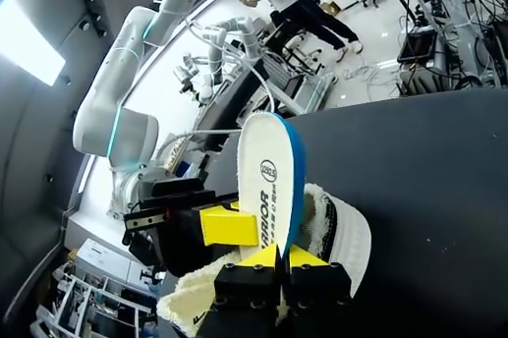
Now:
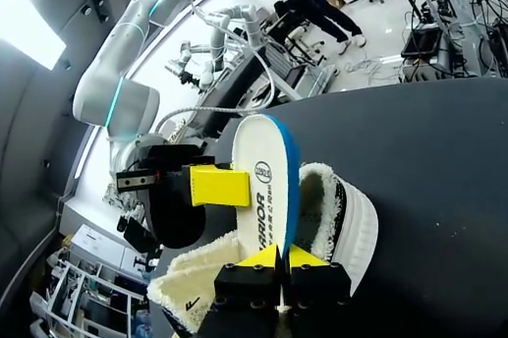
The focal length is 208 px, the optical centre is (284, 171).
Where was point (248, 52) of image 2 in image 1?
[246, 65]
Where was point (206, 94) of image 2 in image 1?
[206, 108]
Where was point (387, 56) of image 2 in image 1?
[384, 61]
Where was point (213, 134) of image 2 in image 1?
[215, 147]
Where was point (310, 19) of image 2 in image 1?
[306, 27]
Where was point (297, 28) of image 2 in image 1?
[294, 37]
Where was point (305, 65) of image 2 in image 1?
[303, 74]
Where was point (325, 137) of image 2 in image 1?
[324, 155]
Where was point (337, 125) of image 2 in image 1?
[335, 142]
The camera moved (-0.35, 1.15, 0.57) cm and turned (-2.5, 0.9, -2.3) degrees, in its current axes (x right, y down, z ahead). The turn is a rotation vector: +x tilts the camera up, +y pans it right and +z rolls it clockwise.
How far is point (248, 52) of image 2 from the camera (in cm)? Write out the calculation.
Same point in image 1: (246, 65)
Lens distortion: too large to triangulate
Depth: about 174.1 cm
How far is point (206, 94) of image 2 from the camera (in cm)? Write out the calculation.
Same point in image 1: (206, 108)
Lens distortion: too large to triangulate
Depth: about 109.6 cm
